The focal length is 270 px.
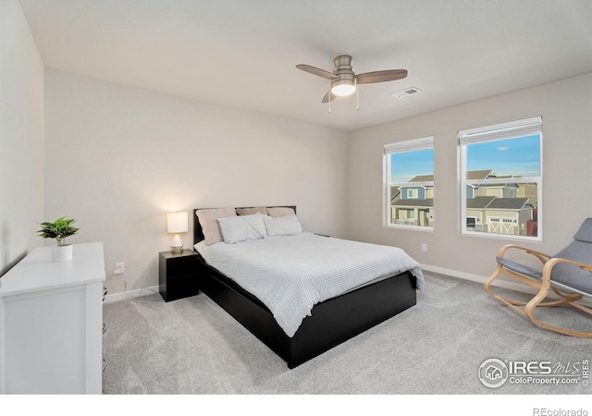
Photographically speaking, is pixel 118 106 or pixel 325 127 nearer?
pixel 118 106

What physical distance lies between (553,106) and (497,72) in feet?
3.04

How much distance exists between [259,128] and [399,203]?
275 cm

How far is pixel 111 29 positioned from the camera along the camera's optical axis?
7.03 ft

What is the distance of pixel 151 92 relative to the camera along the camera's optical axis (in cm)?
337

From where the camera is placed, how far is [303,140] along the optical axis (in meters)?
4.89

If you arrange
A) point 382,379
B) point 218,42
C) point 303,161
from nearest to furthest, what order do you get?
point 382,379 < point 218,42 < point 303,161

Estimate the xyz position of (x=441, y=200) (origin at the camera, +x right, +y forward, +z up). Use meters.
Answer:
(2.22, 4.16, 0.12)

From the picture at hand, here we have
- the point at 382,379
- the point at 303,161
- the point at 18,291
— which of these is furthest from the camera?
the point at 303,161

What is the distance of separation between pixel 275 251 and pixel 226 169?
1.70m

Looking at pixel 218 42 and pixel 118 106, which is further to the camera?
pixel 118 106

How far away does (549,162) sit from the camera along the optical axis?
3.21 metres

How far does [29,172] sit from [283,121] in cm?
330

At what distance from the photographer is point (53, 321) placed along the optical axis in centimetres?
131

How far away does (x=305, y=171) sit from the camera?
16.2ft

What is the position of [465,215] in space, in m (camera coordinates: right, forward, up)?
(2.48, 4.00, -0.12)

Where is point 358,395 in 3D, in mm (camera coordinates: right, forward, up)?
(382, 1672, -1146)

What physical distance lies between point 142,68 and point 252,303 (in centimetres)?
259

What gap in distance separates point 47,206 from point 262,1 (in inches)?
113

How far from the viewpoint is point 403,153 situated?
4797 mm

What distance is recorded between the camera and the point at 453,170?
4004mm

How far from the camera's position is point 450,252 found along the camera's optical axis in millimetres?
4098
